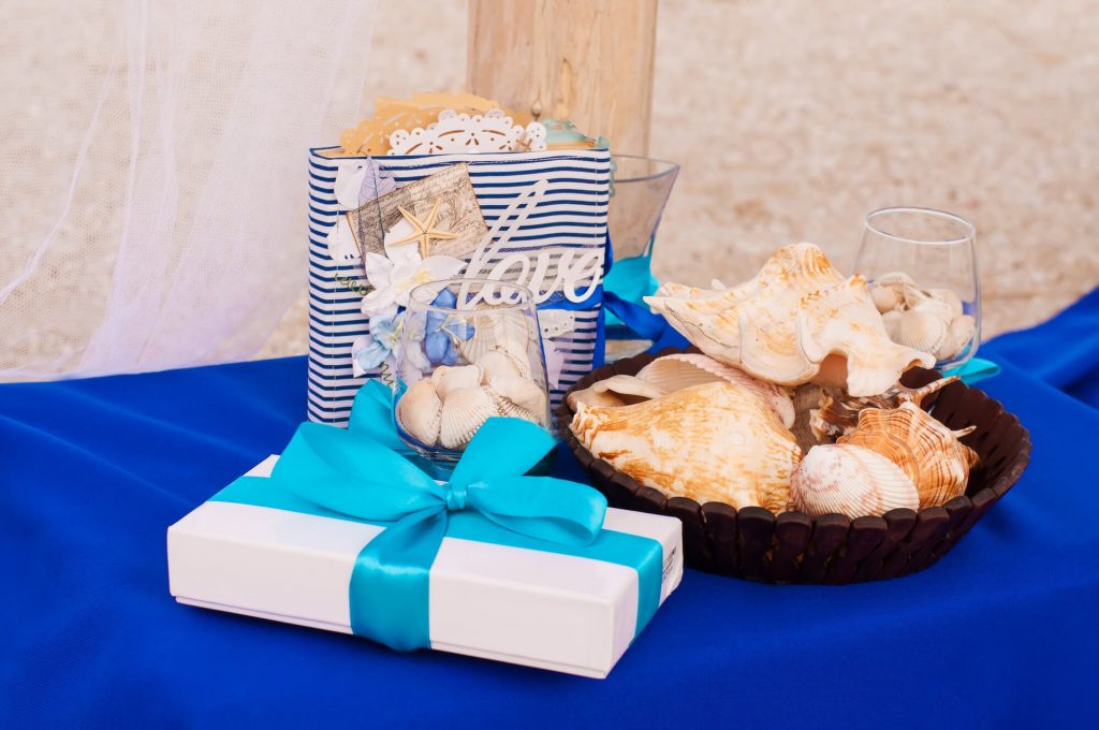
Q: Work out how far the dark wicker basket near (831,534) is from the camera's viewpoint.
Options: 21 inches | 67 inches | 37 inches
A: 37 inches
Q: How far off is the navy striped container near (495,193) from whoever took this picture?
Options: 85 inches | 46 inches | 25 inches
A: 46 inches
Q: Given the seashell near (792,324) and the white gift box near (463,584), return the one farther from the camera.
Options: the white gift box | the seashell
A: the seashell
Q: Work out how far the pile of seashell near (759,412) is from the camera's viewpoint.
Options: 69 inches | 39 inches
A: 39 inches
